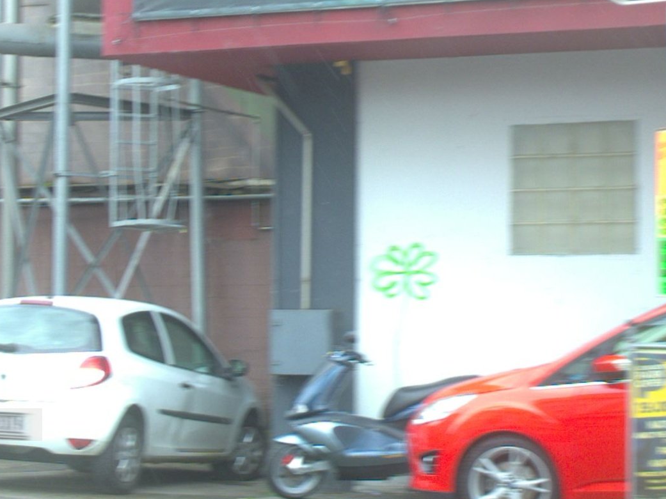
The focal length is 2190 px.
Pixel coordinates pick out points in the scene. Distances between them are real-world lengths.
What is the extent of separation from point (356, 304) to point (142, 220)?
5.66 meters

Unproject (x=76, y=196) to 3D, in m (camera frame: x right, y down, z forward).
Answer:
(-2.64, -0.54, 22.46)

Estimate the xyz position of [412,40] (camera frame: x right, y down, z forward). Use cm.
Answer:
(57, -149, 1573)

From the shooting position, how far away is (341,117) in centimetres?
1702

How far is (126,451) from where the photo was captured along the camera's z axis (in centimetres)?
1644

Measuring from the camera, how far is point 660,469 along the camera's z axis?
11.1 m

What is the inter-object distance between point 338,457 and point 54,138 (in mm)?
11555

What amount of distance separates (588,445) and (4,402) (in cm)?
477

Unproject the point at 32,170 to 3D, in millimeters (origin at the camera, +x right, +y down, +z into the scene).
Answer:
(-3460, -905, 25087)

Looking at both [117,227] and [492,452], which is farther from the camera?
[117,227]

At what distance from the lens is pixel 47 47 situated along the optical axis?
23.5 m

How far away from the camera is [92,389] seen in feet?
53.5

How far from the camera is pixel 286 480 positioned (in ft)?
52.9

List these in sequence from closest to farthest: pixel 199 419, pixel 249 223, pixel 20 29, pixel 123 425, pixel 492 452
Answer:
1. pixel 492 452
2. pixel 123 425
3. pixel 199 419
4. pixel 20 29
5. pixel 249 223

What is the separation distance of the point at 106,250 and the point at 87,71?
2.80 meters

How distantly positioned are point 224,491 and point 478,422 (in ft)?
11.4

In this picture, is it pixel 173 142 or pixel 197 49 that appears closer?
pixel 197 49

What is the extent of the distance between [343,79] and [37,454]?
3.71 metres

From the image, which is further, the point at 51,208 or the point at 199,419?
the point at 51,208

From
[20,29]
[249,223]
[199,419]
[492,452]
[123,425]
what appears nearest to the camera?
[492,452]

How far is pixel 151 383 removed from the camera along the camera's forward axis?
1677 centimetres

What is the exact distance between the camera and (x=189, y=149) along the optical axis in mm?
24577

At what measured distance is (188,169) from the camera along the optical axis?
79.4 feet
